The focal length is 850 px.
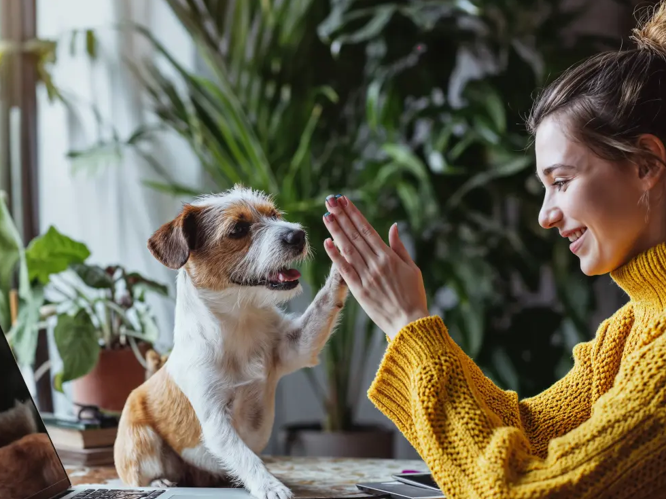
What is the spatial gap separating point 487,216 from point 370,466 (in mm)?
1188

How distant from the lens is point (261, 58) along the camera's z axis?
2417 mm

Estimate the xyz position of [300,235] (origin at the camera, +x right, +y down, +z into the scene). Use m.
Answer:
(-0.04, -0.02, 1.15)

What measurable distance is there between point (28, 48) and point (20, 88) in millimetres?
183

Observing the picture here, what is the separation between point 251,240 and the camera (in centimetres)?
117

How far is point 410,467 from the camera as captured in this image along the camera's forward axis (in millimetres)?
1474

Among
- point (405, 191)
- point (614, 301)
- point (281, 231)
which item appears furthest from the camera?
point (614, 301)

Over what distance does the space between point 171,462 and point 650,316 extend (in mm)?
675

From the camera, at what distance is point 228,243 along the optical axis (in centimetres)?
117

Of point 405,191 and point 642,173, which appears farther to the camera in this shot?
point 405,191

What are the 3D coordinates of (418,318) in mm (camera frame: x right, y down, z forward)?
(106, 85, 1044)

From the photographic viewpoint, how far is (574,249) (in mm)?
1103

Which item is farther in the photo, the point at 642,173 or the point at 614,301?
the point at 614,301

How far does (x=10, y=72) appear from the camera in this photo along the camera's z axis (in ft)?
7.64

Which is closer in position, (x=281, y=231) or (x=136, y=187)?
(x=281, y=231)

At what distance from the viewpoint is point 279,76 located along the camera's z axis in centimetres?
243

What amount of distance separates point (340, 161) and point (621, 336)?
1.38 m

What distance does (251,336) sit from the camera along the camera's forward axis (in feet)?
3.91

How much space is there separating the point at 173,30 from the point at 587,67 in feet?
5.96

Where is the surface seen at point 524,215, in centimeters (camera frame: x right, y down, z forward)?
(56, -10, 250)

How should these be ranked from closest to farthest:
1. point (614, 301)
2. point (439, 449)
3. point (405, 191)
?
point (439, 449) < point (405, 191) < point (614, 301)

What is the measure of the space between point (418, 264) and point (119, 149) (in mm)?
866

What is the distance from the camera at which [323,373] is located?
291cm
